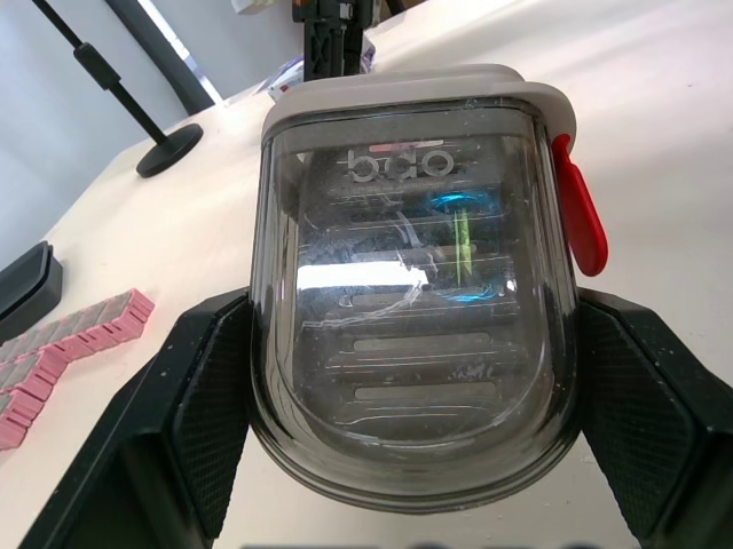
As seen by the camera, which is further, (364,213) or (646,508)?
(364,213)

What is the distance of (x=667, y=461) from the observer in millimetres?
62

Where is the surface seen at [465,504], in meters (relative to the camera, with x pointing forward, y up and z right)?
(0.079, -0.041, 0.017)

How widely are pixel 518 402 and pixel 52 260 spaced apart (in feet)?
1.639

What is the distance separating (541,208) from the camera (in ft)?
0.298

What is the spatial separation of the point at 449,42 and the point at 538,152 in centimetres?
40.8

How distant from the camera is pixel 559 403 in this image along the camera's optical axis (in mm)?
80

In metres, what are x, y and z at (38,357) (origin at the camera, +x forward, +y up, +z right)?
(0.316, -0.059, -0.234)

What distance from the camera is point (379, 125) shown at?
98 millimetres

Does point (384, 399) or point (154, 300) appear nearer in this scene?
point (384, 399)

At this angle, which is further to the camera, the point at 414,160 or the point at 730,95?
the point at 730,95

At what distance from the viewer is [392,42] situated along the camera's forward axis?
0.530 m

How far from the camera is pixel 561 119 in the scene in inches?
3.89

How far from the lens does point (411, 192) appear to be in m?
0.095

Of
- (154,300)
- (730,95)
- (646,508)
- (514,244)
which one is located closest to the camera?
(646,508)

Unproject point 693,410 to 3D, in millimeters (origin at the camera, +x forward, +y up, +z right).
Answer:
(58, -18, 43)

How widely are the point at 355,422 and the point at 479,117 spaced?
2.66 inches

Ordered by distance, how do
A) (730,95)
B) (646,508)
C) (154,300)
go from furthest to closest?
(154,300)
(730,95)
(646,508)

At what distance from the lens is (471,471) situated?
3.08 inches

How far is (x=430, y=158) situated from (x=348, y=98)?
0.023 meters

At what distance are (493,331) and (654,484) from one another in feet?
0.111

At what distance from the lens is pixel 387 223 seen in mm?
94

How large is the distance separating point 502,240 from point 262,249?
0.050 metres
